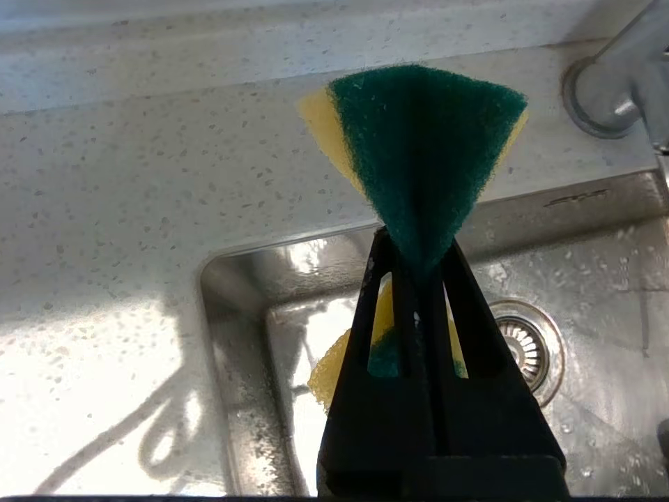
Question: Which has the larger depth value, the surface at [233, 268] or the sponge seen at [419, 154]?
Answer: The surface at [233, 268]

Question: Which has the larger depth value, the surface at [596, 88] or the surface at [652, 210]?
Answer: The surface at [652, 210]

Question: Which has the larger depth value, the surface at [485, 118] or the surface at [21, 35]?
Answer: The surface at [21, 35]

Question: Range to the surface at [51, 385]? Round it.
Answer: 21cm

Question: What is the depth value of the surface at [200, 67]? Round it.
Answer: 24cm

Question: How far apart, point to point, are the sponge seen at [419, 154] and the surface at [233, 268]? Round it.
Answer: 19cm

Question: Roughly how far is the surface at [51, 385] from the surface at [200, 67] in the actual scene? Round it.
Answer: 17cm

